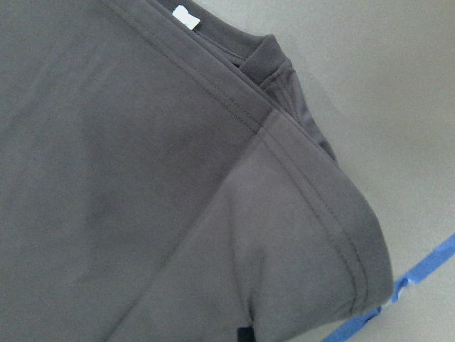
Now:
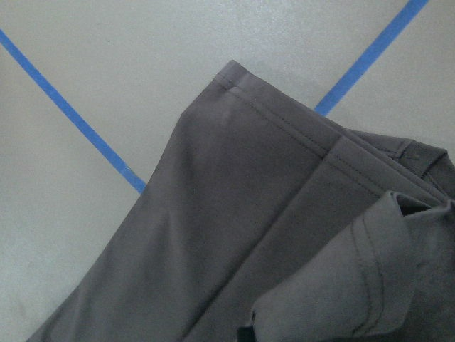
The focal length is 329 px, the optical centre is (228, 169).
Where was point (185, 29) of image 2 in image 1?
out of view
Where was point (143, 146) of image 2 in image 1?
out of view
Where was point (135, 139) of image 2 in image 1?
out of view
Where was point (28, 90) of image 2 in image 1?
out of view
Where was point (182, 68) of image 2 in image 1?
out of view
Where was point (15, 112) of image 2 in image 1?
out of view
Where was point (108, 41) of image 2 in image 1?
out of view
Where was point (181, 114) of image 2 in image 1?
out of view
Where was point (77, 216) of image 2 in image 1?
out of view
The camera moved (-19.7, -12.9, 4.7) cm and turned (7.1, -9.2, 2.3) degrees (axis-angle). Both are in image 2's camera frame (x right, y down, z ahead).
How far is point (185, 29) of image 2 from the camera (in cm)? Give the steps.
Match in image 1: out of view, so can't triangulate
Depth ≈ 27.3 cm
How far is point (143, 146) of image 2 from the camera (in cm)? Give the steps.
Match in image 1: out of view, so can't triangulate
Depth ≈ 27.9 cm
